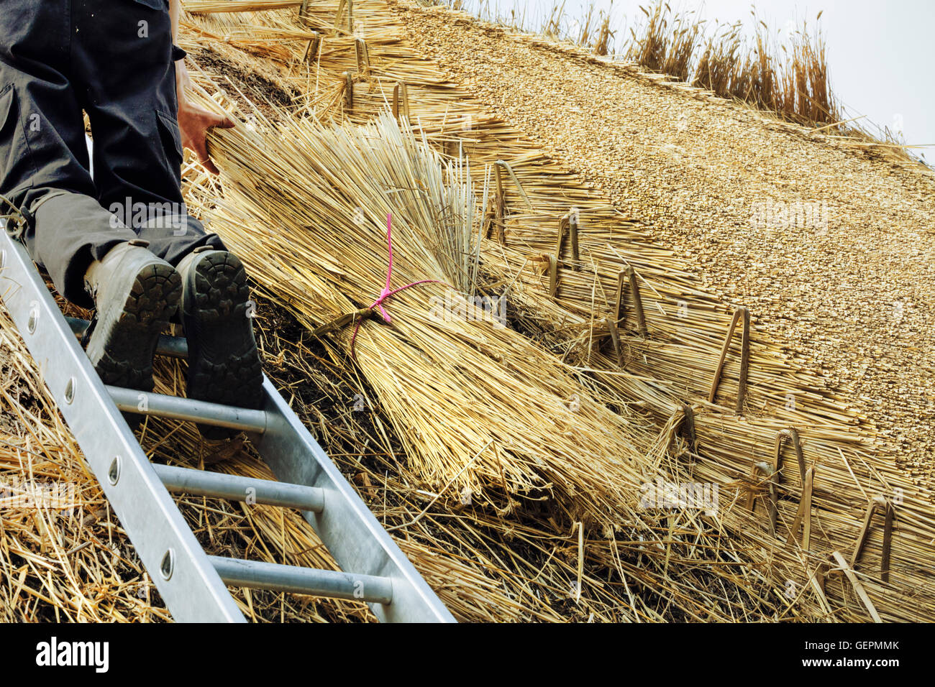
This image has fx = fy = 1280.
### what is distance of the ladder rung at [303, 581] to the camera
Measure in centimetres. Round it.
183 cm

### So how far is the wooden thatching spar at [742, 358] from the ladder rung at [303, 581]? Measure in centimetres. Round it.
117 cm

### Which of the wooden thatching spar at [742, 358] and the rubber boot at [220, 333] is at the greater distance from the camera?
The wooden thatching spar

